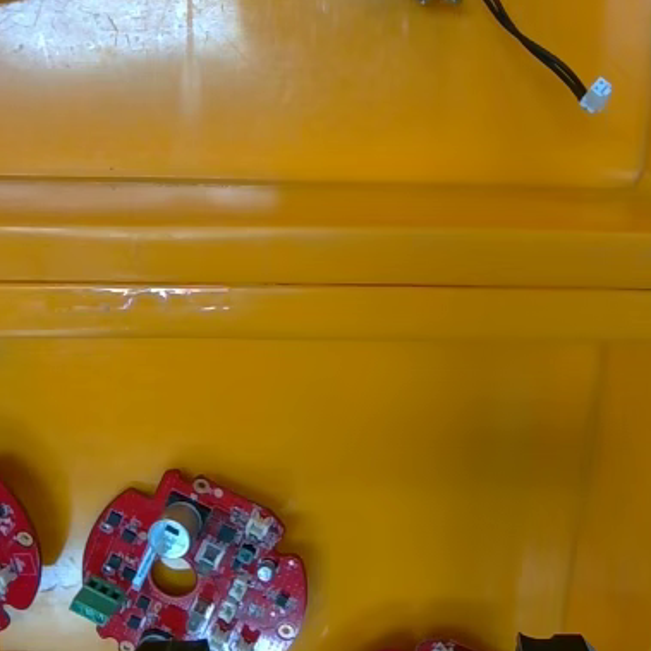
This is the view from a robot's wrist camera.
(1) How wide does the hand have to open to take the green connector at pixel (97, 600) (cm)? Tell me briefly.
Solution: The span of the green connector at pixel (97, 600) from edge to edge is 1.6 centimeters.
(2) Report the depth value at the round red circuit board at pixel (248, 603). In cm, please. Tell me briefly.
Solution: The round red circuit board at pixel (248, 603) appears at a camera distance of 26.6 centimeters.
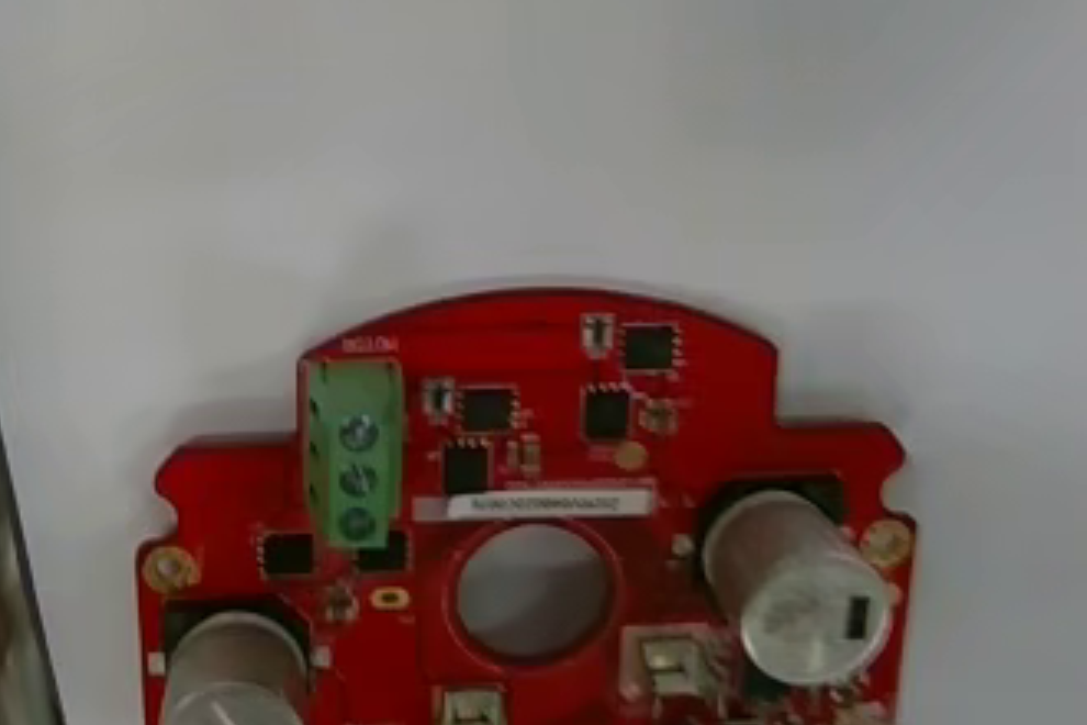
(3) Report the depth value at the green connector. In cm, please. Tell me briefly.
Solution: The green connector appears at a camera distance of 14.1 centimeters.
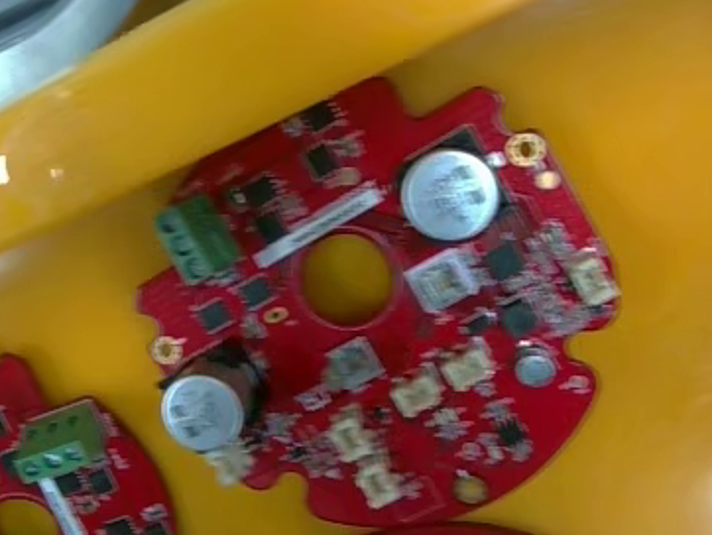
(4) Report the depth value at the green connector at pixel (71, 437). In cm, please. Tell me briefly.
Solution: The green connector at pixel (71, 437) appears at a camera distance of 16.5 centimeters.
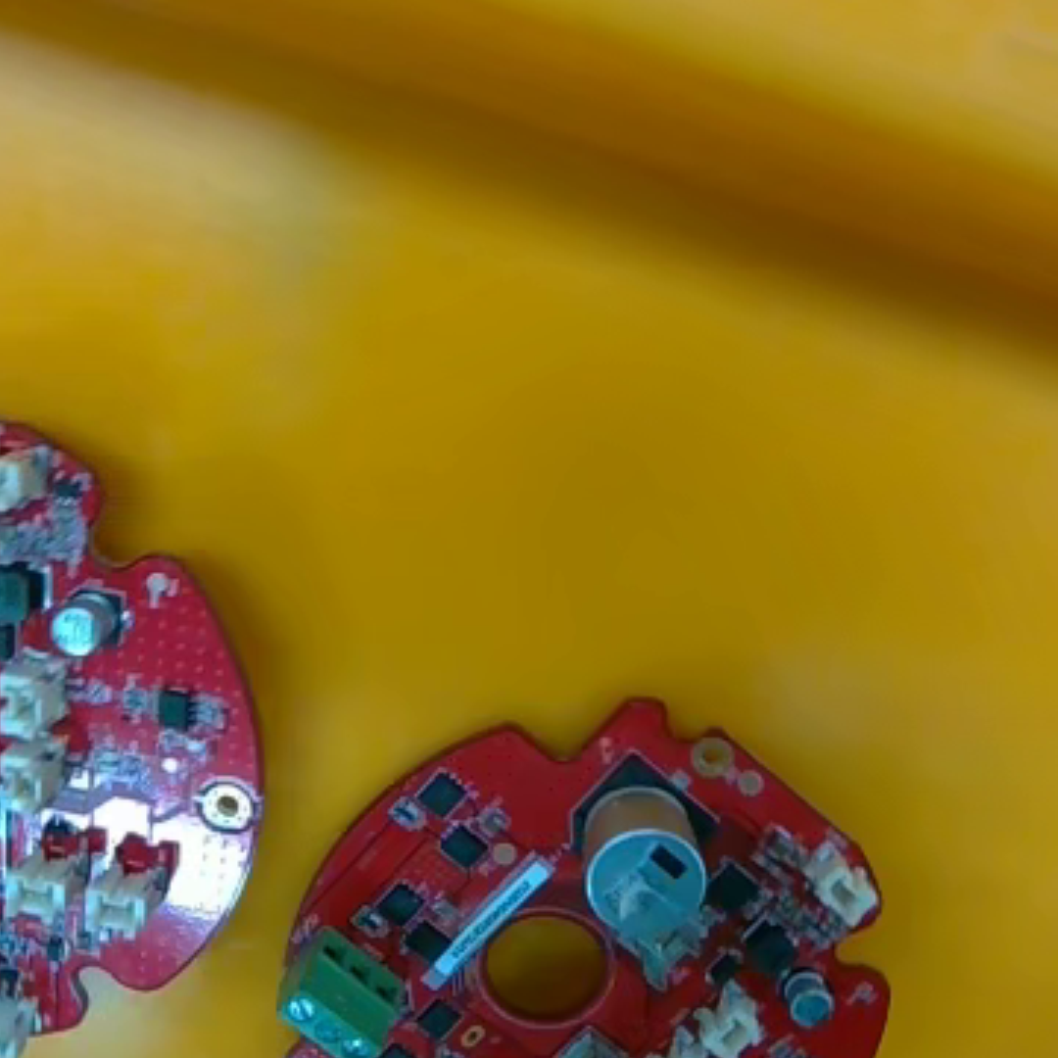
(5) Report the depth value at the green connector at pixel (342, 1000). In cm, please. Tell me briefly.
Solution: The green connector at pixel (342, 1000) appears at a camera distance of 16.5 centimeters.
